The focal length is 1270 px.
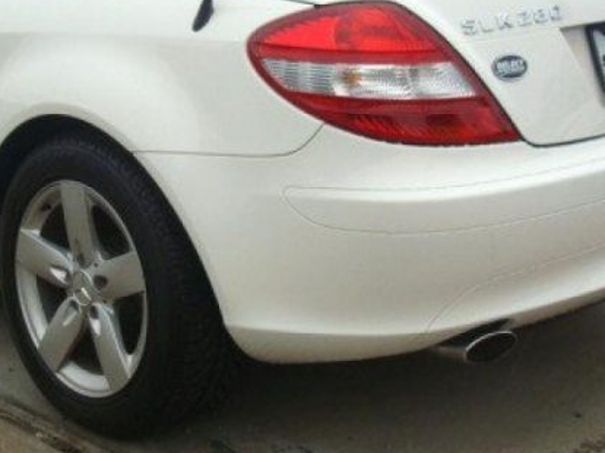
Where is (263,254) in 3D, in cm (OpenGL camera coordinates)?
(-8, -6, -263)

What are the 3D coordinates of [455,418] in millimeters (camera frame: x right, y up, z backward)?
(378, -476, -3235)

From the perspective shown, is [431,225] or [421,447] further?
[421,447]

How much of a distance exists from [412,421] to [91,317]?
2.77 ft

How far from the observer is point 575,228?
2730 mm

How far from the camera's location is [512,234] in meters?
2.61

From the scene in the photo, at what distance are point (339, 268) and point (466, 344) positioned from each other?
0.33 meters

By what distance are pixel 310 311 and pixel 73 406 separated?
762 mm

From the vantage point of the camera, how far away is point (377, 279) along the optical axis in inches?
102

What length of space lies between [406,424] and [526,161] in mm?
857

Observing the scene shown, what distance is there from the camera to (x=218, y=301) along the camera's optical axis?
2.75 m

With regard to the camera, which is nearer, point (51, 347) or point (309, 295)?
point (309, 295)

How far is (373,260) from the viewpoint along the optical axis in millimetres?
2564

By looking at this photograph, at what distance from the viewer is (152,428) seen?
3.00 m

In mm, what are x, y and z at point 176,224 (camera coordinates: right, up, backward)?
(-279, 5, -2809)

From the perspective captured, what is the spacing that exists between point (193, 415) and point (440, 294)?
735 mm

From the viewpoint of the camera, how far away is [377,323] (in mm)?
2637

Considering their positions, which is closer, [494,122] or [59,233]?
[494,122]

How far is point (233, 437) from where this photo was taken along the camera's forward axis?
314 centimetres

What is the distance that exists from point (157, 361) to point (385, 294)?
0.57 m

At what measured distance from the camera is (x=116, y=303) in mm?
2990
